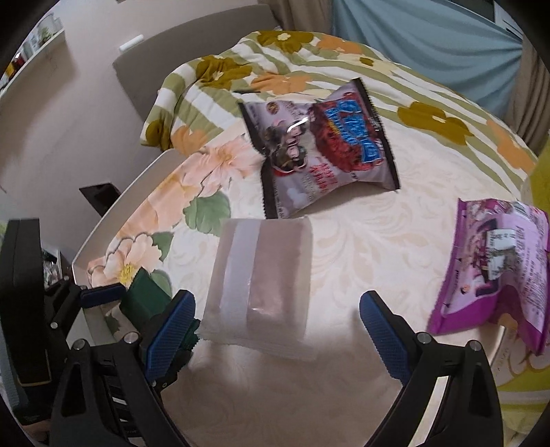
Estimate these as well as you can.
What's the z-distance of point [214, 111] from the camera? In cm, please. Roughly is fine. 63 cm
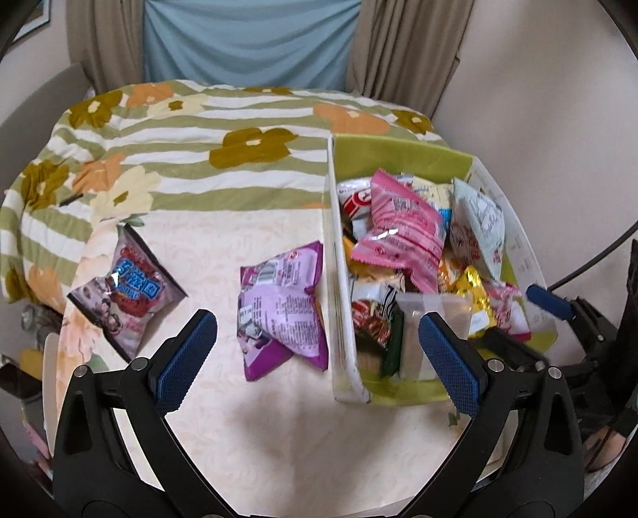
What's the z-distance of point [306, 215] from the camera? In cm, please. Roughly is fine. 38 cm
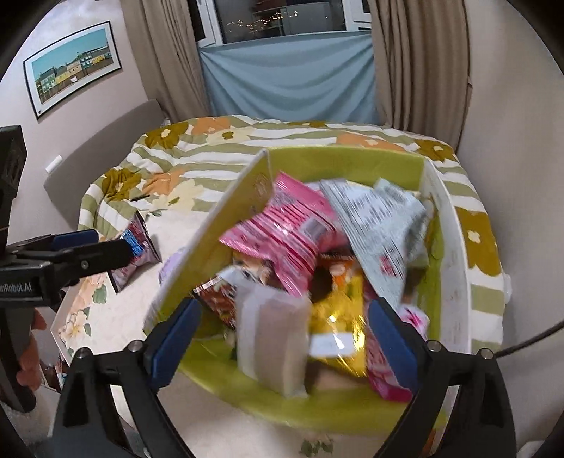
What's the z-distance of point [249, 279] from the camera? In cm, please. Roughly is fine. 21 cm
